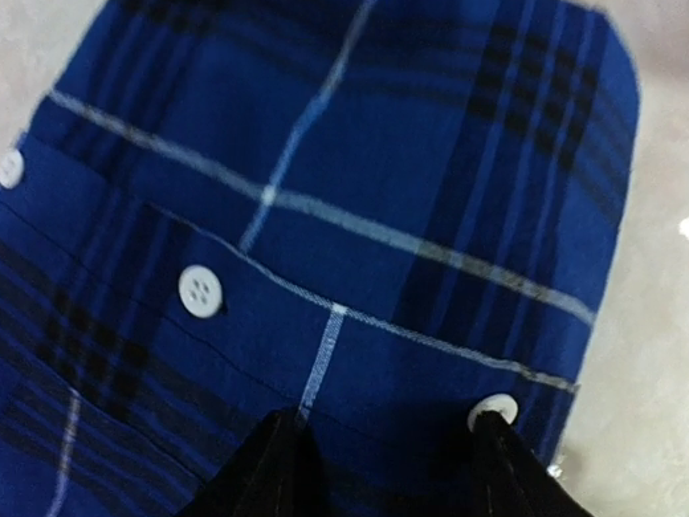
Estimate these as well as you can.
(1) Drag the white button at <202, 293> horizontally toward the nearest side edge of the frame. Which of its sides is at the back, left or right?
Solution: Right
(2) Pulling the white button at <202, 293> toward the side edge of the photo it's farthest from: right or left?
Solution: Right
